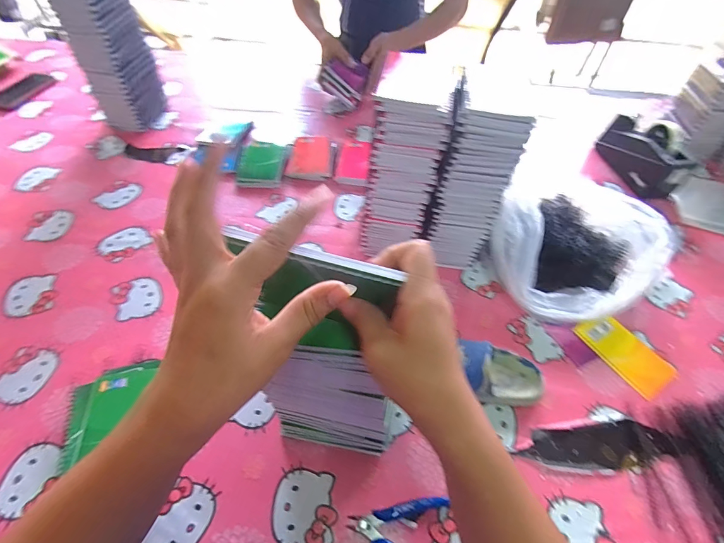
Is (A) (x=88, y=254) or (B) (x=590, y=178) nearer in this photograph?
(A) (x=88, y=254)

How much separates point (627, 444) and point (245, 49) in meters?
1.798

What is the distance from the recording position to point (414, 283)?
0.229 m

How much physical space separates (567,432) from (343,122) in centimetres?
79.7

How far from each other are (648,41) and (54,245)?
6.864 feet

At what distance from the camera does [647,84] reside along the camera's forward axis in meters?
1.560

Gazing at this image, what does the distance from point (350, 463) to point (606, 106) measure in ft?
3.919

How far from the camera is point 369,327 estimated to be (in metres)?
0.246

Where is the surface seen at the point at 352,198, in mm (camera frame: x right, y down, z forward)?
(-19, -149, 756)

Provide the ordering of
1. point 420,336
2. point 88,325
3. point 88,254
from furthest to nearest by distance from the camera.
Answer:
point 88,254 → point 88,325 → point 420,336

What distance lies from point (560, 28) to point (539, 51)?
10.0 centimetres

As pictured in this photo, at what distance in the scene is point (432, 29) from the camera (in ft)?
3.390

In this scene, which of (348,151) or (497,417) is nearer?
(497,417)

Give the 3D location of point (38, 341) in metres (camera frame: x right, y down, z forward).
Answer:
(-0.471, 0.103, 0.540)

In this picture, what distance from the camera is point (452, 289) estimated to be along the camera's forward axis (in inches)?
24.88

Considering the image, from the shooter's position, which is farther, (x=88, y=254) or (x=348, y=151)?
(x=348, y=151)

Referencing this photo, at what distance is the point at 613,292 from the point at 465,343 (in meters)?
0.277

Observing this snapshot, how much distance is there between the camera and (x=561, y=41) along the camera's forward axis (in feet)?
4.924

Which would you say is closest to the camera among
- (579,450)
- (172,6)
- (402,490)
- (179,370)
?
(179,370)

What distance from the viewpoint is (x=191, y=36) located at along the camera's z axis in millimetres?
1671

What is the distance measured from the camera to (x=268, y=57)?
1534 millimetres

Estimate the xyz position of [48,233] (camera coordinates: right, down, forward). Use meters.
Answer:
(-0.564, -0.069, 0.667)

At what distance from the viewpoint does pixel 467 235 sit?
60.0cm
